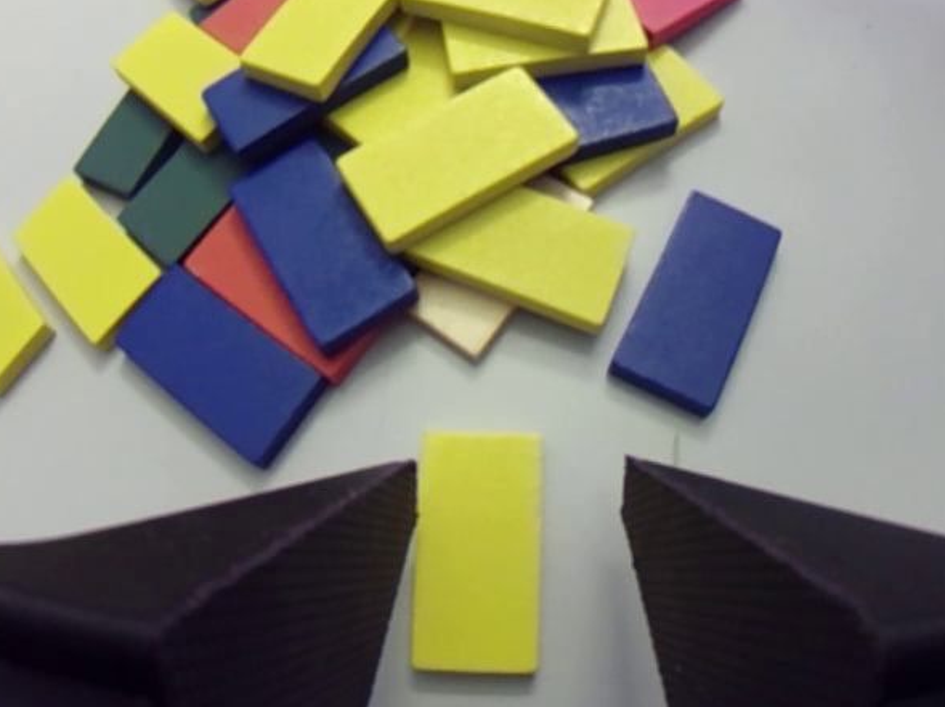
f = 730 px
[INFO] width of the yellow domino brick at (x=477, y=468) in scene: 2.1 cm.
